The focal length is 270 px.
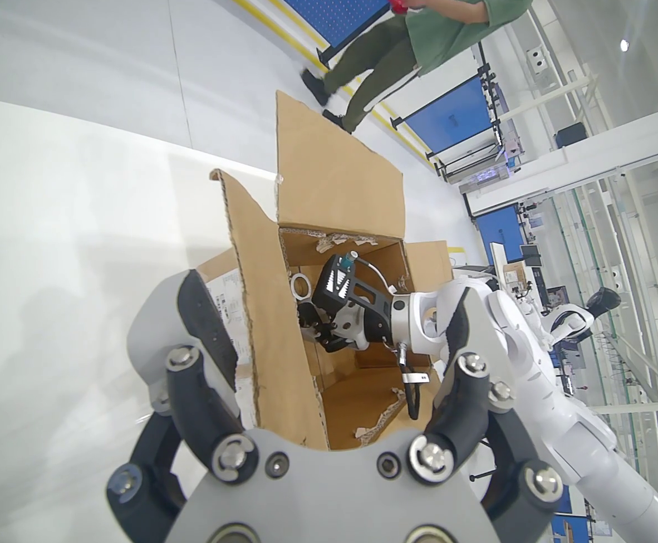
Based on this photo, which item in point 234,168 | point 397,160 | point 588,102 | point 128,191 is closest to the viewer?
point 128,191

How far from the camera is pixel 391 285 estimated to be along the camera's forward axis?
0.47 m

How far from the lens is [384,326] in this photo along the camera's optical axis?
335mm

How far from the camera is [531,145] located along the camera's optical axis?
186.41 inches

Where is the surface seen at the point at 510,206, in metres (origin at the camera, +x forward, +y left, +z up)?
(4.805, -3.342, 1.195)

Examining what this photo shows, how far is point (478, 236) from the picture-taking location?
5123 mm

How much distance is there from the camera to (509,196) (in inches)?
190.80

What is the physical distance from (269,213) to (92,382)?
0.34 m

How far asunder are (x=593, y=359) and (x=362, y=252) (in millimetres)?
6538

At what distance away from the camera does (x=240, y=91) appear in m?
1.35

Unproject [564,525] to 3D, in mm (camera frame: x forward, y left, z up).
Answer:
(3582, -3766, -4064)

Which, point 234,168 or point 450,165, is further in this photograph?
point 450,165

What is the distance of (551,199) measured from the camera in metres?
4.82

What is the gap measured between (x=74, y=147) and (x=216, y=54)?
138.8 centimetres

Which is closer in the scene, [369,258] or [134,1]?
[369,258]

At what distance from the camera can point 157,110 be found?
98.3 centimetres

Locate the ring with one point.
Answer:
[300, 285]

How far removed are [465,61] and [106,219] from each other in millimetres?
3203
